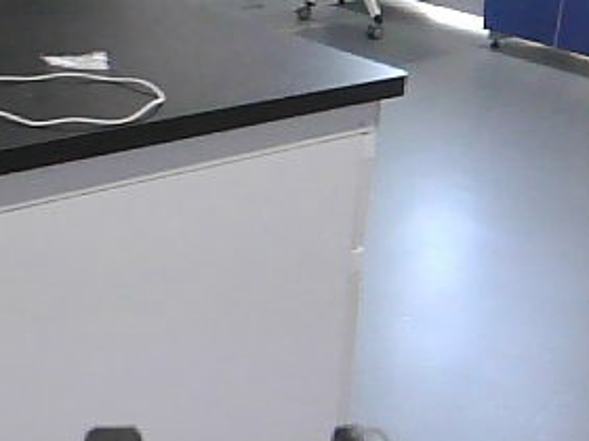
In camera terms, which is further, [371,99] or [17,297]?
[371,99]

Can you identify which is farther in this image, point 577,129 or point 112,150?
point 577,129

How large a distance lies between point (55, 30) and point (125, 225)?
45.0 cm

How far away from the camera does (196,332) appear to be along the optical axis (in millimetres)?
1178

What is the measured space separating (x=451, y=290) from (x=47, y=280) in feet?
5.665

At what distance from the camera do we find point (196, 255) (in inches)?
44.95

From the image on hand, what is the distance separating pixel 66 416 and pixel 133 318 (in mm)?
129

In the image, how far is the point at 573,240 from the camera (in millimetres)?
2943

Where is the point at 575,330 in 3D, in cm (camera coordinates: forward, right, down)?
(245.7, 65.5, 26.0)

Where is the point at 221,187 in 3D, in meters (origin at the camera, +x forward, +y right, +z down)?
(1.128, -0.081, -0.036)

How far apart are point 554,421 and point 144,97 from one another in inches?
52.00

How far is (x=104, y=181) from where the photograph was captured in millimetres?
1036

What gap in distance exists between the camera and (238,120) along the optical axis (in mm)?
1107

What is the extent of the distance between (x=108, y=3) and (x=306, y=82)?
1.738 ft

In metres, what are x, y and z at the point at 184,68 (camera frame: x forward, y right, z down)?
(1.249, -0.136, -0.186)

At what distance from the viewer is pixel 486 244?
9.514 feet

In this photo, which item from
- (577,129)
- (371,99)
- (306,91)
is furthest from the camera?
(577,129)

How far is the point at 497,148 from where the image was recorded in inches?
132.56

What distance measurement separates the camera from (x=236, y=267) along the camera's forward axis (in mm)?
1184

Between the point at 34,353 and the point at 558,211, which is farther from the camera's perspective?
the point at 558,211

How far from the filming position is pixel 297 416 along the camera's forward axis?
4.397 ft

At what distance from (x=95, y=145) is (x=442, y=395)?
135.3 cm

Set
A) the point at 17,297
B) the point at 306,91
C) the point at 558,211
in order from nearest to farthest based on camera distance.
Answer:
the point at 17,297 < the point at 306,91 < the point at 558,211
